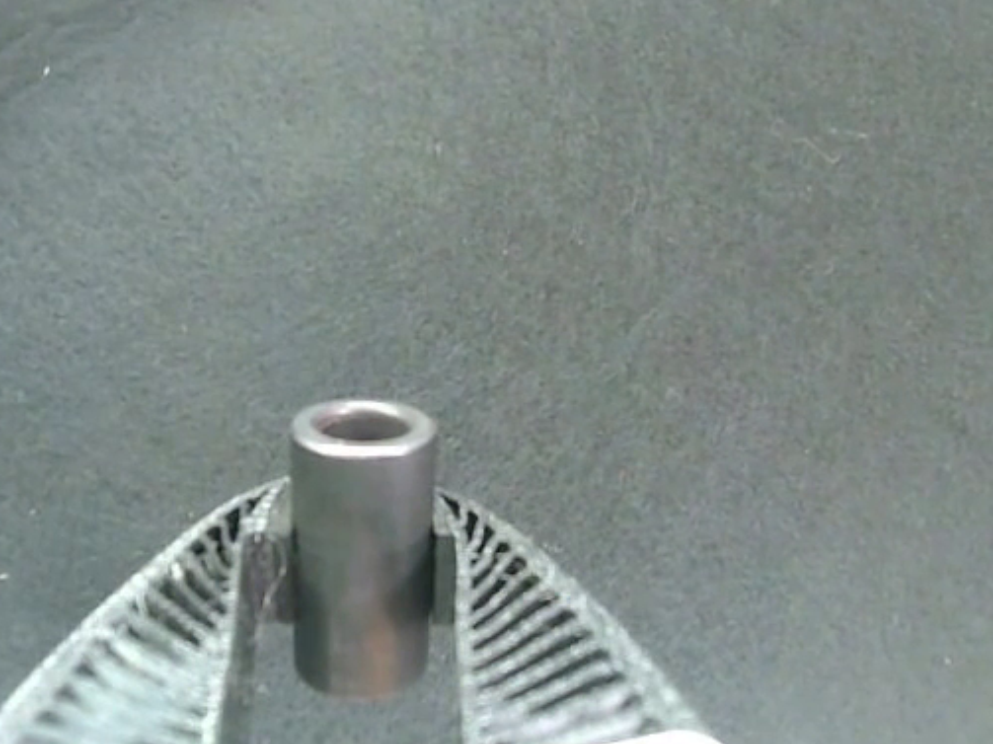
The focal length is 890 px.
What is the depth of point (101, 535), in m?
0.174
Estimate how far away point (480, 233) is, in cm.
22.2
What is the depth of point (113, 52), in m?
0.229
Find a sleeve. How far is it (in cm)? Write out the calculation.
Location: (362, 559)
Edges: (360, 695), (364, 399)
Size in pixels = sqrt((364 - 360)^2 + (695 - 399)^2) = 296 px
True size ≈ 4.0 cm
Depth = focal length * true size / size in pixels = 890 * 4.0 / 296 = 12.0 cm
